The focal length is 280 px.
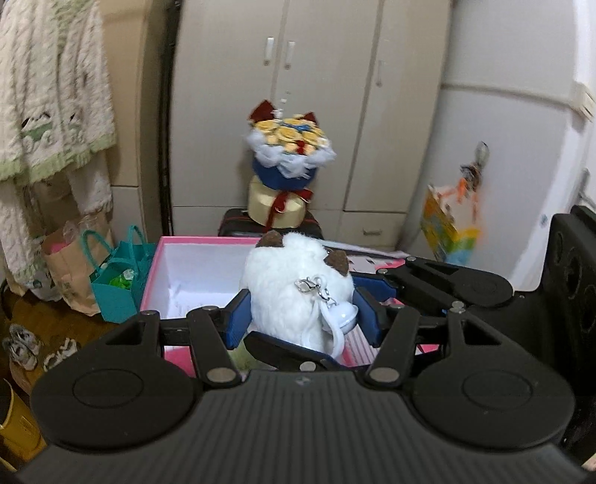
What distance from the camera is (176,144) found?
2.904 ft

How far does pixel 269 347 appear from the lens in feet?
0.413

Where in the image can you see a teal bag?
(119, 283)

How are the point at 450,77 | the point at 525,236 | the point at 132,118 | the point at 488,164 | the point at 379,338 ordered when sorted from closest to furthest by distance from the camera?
the point at 379,338 → the point at 525,236 → the point at 488,164 → the point at 132,118 → the point at 450,77

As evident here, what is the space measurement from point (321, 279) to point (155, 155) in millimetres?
1211

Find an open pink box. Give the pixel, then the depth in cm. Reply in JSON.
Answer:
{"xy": [164, 260], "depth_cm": 36.6}

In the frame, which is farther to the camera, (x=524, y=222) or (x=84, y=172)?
(x=84, y=172)

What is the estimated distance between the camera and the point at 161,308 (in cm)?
33.6

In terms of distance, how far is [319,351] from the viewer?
0.119 meters

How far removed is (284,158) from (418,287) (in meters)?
0.624

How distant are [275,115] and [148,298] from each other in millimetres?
661

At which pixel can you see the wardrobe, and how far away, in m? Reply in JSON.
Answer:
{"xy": [327, 74], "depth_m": 0.883}

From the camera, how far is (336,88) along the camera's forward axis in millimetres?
917

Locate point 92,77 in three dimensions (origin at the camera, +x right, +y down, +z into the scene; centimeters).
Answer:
(-70.9, -52.1, 63.5)

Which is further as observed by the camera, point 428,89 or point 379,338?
point 428,89

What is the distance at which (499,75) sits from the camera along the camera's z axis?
676mm

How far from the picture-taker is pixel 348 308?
134 mm

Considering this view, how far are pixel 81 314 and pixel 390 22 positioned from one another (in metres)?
1.838

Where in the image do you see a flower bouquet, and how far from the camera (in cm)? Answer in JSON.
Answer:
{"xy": [291, 148], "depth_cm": 72.8}

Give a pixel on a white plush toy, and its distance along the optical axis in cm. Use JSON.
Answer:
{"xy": [294, 283], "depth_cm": 14.1}

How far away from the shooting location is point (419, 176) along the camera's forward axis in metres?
1.202

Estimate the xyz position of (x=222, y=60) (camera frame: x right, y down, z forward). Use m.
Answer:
(-0.262, -0.570, 0.780)
